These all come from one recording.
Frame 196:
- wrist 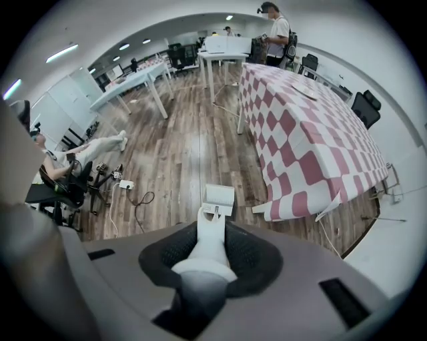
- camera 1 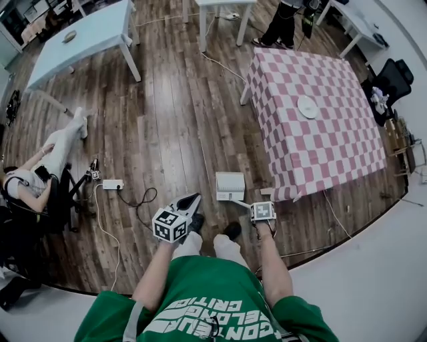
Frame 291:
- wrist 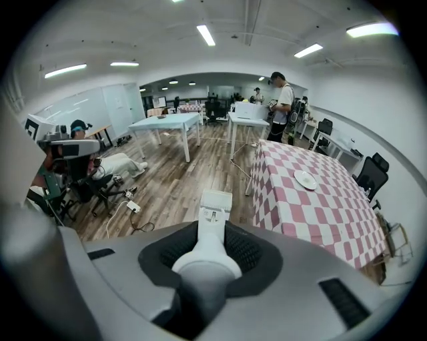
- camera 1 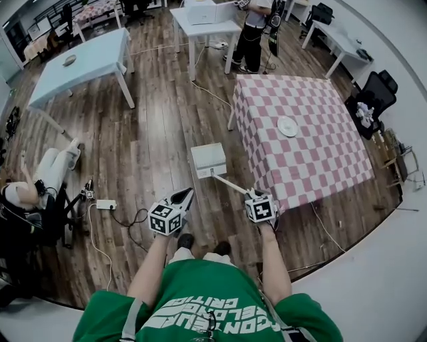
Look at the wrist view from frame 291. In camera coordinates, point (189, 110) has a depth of 3.385 meters.
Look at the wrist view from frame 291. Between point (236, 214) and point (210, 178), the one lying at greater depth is point (210, 178).
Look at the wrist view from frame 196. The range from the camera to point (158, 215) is 0.856 meters.
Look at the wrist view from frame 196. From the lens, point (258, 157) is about 1.026 meters away.
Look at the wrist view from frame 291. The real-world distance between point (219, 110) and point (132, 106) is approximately 4.890 meters.
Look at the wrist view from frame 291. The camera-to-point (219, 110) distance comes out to 3.225 meters.
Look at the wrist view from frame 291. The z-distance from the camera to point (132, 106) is 3.976 meters.
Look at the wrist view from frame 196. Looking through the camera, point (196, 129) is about 1.267 meters away.
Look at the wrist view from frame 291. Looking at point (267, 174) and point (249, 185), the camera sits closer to point (267, 174).
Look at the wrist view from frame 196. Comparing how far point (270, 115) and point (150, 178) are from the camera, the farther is point (150, 178).
